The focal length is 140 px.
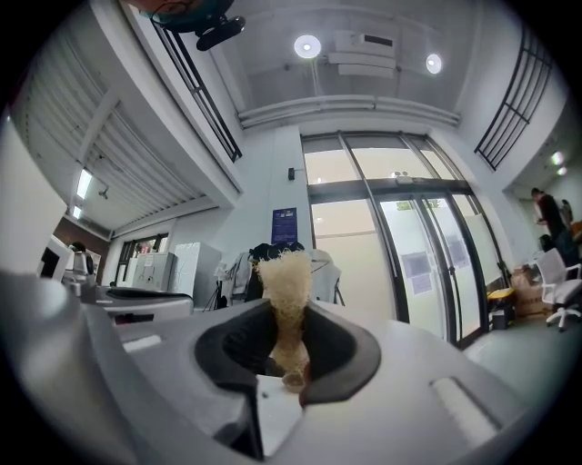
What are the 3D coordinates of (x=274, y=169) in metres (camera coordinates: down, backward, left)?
(-1.023, -2.095, 0.300)

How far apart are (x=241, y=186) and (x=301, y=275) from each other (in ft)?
7.074

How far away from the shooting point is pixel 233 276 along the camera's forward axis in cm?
109.7

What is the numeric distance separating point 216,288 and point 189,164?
1.350m

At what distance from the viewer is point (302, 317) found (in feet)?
0.284

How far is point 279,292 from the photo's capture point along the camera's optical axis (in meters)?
0.086

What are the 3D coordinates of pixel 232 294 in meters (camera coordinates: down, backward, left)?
(0.526, -1.031, 0.505)

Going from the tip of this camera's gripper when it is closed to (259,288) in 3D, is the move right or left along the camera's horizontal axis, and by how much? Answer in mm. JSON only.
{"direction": "left", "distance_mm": 237}

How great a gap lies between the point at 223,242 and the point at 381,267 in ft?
6.765

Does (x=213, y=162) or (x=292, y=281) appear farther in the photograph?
(x=213, y=162)

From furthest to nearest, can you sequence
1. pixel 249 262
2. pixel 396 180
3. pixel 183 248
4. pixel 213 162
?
pixel 396 180, pixel 213 162, pixel 183 248, pixel 249 262

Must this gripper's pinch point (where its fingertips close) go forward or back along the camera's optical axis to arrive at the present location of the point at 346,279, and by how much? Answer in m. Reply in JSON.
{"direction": "forward", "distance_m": 1.438}

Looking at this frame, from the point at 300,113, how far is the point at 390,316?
13.344 ft

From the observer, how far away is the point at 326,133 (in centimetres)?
293.8

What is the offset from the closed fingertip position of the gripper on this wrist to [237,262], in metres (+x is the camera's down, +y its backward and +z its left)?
(0.222, -1.080, 0.495)

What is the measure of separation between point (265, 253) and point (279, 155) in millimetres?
1886

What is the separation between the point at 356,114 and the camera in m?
2.507

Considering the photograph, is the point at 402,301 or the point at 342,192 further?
the point at 342,192

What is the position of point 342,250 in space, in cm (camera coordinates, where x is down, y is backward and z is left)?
(23.9, -172.3, -65.4)

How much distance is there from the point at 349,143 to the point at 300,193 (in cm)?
219.2

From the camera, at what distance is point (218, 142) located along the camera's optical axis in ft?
4.577

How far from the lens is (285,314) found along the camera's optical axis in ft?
0.274

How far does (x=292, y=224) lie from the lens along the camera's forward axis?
159.1 centimetres

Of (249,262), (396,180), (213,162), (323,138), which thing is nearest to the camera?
(249,262)

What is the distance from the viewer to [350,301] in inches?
55.70

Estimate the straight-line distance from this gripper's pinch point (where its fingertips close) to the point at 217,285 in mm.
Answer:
1402

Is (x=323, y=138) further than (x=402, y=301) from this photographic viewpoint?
Yes
